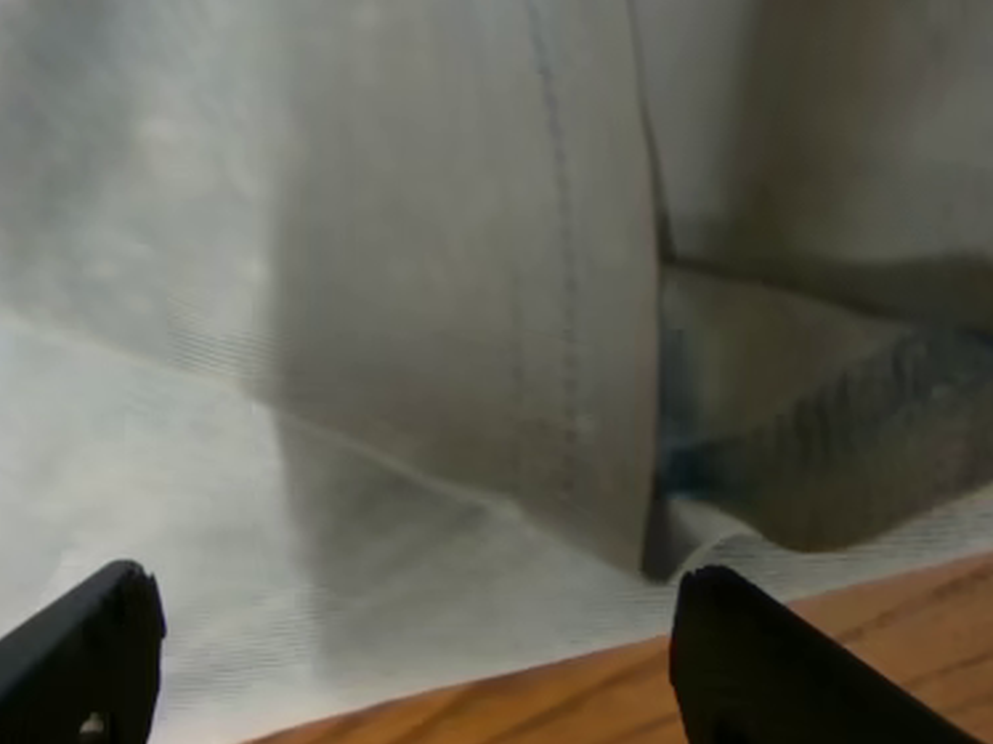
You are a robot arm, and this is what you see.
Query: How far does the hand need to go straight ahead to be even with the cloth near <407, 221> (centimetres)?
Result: 2.5 cm
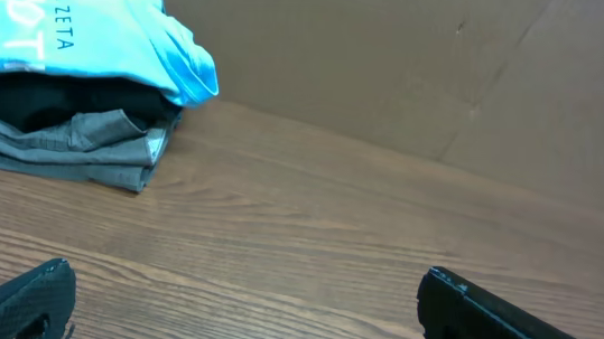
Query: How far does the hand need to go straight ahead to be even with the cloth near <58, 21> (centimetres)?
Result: 29.2 cm
